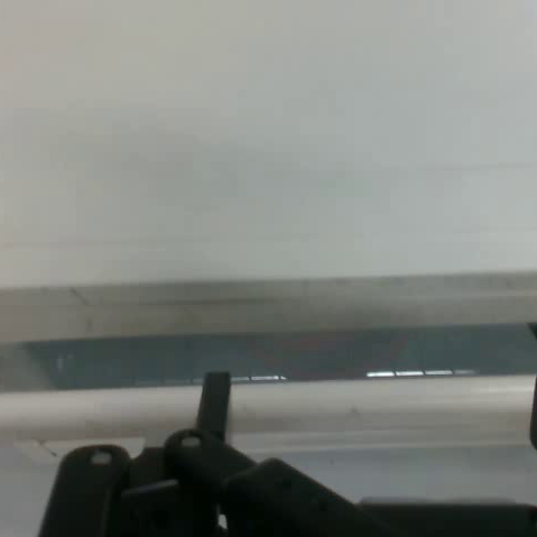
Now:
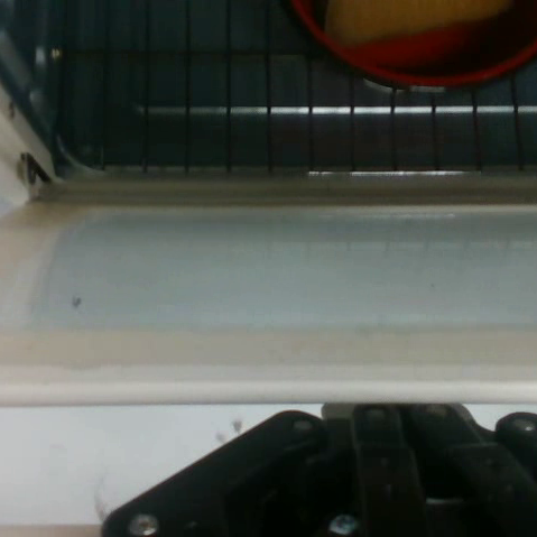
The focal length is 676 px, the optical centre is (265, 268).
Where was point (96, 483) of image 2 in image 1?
out of view
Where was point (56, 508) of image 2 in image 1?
out of view
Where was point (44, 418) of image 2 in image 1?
out of view
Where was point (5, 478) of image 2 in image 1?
out of view
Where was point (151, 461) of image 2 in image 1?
out of view
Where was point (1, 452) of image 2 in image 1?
out of view
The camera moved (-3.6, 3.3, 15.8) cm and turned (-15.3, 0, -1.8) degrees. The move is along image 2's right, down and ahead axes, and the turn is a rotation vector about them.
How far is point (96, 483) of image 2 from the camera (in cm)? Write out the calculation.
Same point in image 1: out of view, so can't triangulate
Estimated depth ≈ 38.1 cm
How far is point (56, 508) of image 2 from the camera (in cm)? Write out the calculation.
Same point in image 1: out of view, so can't triangulate
Estimated depth ≈ 37.8 cm
